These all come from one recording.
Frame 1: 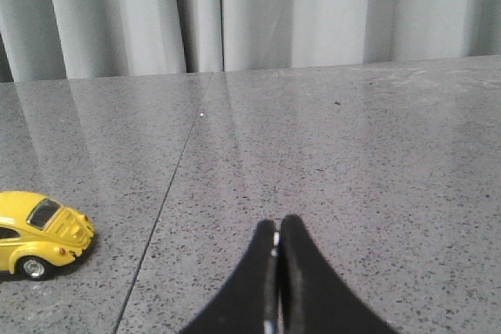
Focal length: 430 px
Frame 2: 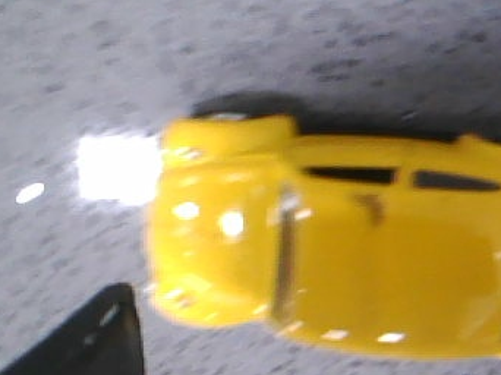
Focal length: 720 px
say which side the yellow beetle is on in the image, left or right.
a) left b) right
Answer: b
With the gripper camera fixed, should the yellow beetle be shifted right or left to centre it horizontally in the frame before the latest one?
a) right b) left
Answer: a
